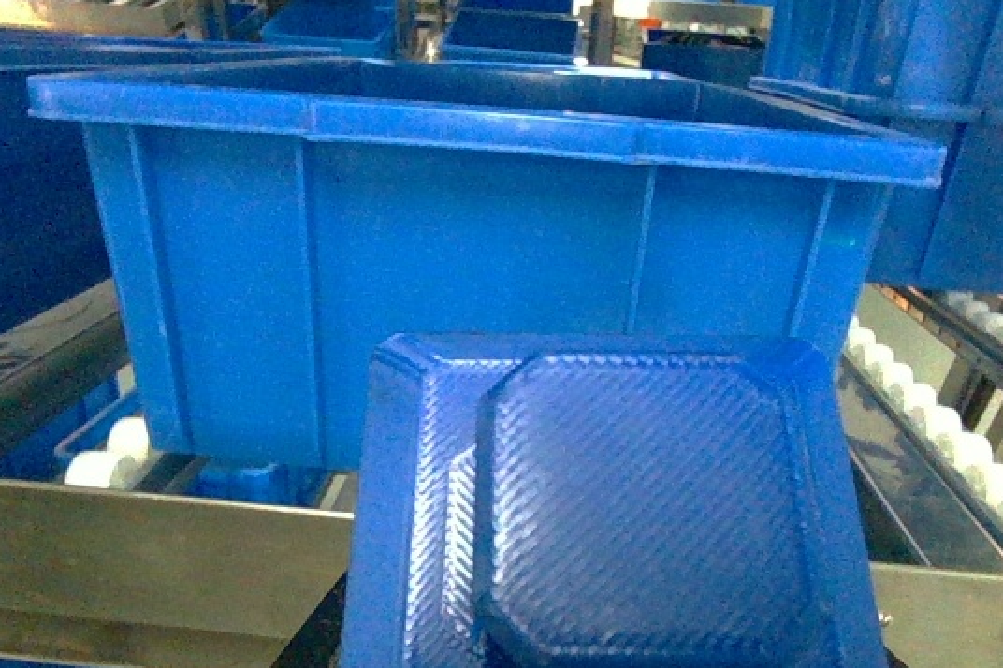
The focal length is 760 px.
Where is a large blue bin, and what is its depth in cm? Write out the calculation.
Position in the image: (375, 199)
Opposite edges: (117, 276), (874, 234)
Size in pixels = sqrt((874 - 117)^2 + (276 - 234)^2) = 758 px
Real size: about 30.1 cm
Depth = focal length * real size / size in pixels = 760 * 30.1 / 758 = 30.2 cm
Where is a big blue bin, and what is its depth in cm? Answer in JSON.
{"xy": [945, 19], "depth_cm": 63.2}
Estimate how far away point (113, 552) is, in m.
0.29
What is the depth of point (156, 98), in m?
0.26
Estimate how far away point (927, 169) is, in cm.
27.2
